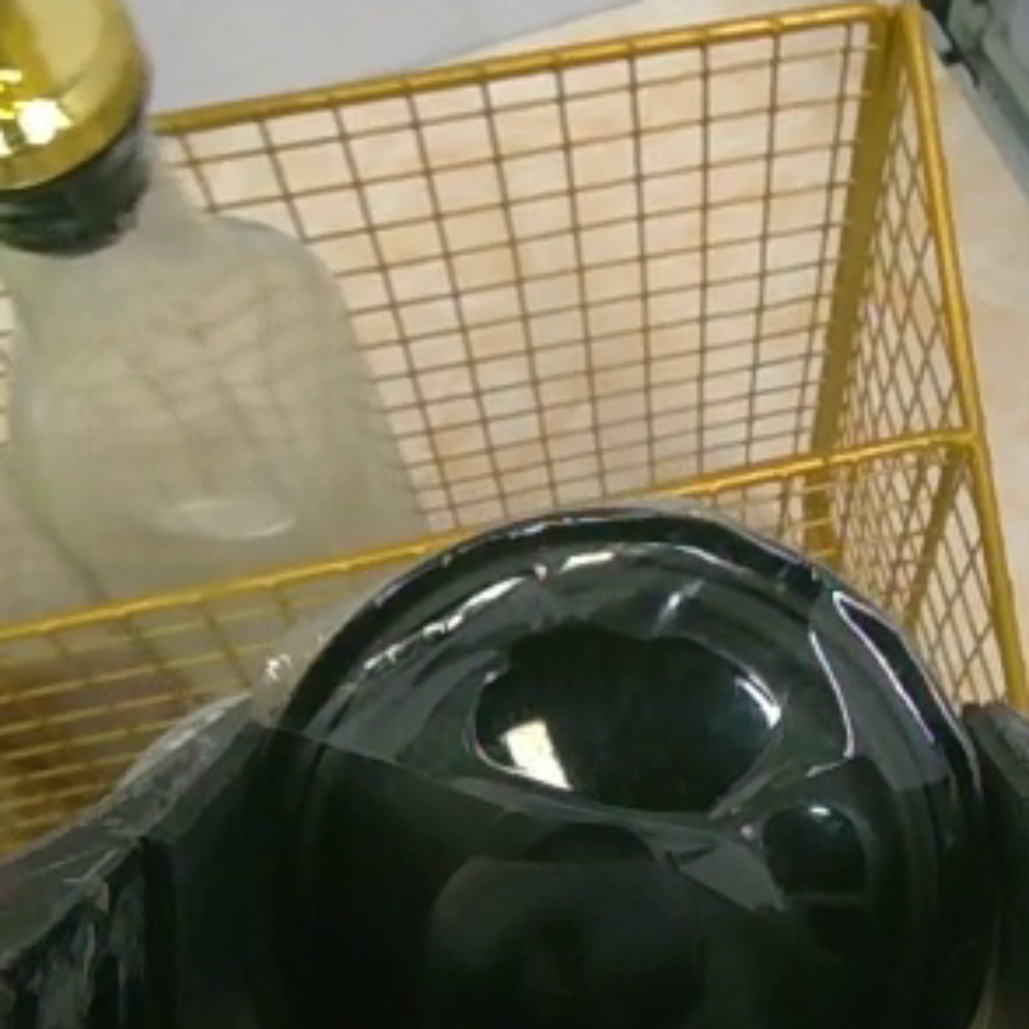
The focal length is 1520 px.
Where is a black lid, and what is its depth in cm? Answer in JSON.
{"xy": [624, 908], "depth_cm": 11.6}
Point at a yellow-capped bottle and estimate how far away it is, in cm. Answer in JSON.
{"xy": [204, 442], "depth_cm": 24.5}
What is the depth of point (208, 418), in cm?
24.3
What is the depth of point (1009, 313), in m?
0.520
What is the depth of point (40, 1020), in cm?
8.0
